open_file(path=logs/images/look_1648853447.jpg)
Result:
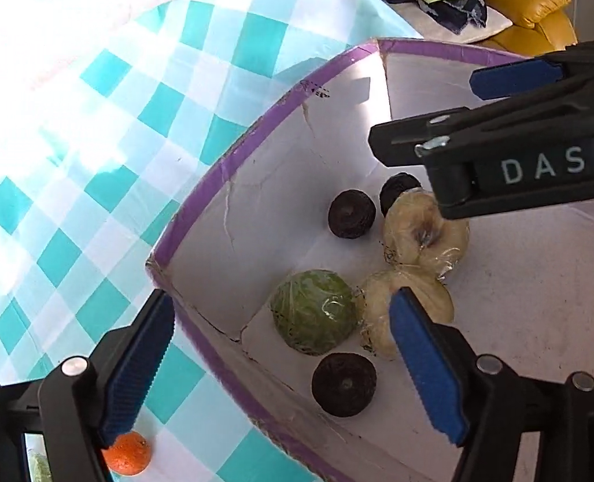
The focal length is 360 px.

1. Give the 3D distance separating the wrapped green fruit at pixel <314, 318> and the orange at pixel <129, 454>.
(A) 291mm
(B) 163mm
B
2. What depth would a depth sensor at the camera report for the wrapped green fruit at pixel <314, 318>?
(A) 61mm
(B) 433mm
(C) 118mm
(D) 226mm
D
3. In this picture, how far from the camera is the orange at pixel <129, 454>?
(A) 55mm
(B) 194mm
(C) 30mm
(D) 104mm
B
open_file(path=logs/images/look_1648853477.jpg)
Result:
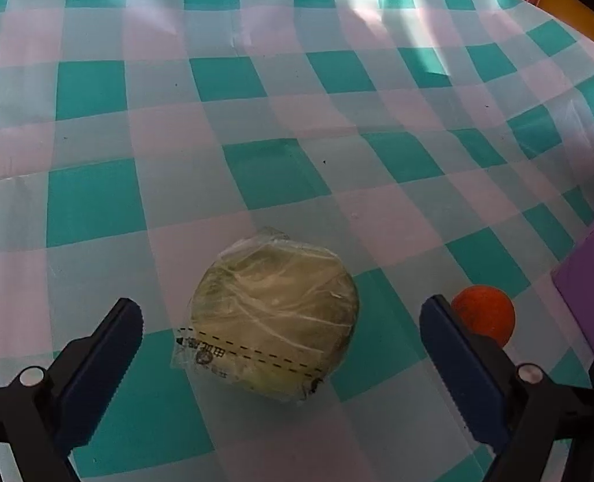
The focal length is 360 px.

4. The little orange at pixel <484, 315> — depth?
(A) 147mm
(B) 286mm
A
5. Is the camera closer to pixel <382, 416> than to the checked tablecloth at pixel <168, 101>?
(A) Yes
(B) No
A
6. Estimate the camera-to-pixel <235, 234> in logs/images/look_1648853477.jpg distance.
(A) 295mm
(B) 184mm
B
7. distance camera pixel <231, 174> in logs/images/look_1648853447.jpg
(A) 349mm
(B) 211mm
B
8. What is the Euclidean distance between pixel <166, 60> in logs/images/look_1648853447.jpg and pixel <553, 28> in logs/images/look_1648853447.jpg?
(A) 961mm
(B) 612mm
A
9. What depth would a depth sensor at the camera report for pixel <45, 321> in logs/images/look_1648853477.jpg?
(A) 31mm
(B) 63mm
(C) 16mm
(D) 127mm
D
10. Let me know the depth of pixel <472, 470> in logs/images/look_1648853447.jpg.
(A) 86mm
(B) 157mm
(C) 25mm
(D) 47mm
D
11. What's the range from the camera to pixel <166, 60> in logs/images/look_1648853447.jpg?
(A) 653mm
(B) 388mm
B
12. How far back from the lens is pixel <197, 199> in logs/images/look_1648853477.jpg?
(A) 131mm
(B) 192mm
B
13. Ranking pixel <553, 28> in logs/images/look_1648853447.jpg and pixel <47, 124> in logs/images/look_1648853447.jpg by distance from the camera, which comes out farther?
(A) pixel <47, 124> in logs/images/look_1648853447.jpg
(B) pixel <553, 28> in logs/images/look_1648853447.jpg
B
